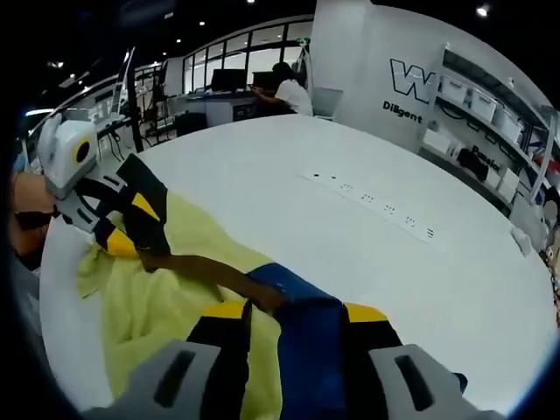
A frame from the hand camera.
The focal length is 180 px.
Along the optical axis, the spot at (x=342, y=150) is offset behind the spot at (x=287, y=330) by 0.357 m.
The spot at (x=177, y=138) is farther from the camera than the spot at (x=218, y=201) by 0.231 m.
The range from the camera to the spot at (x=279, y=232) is 0.216 m.
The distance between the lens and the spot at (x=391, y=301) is 0.156 m.
